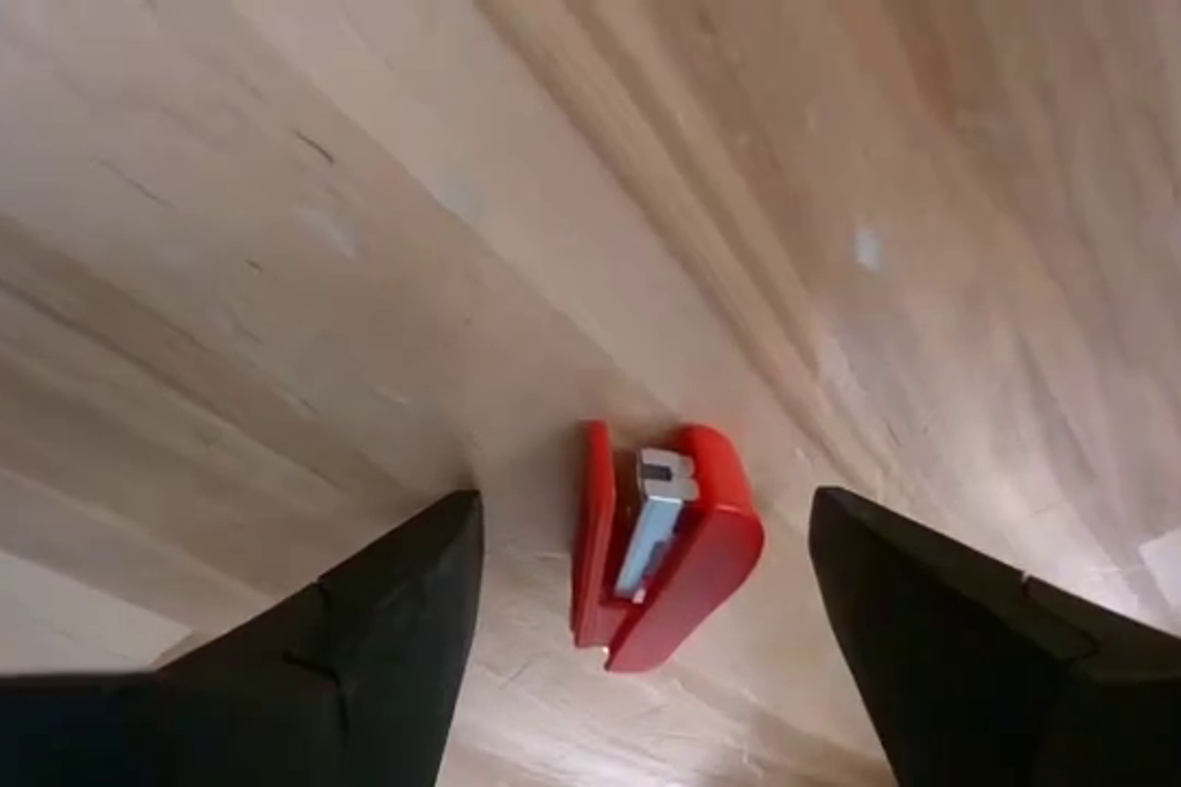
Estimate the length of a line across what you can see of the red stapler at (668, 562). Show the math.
Actual size ≈ 3.7 cm
Opposite edges: (664, 661), (674, 436)
Apparent size = √((674 − 664)² + (661 − 436)²) = 225 px
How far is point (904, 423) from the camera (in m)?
0.116
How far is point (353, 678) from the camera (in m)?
0.061
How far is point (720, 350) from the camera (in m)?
0.104
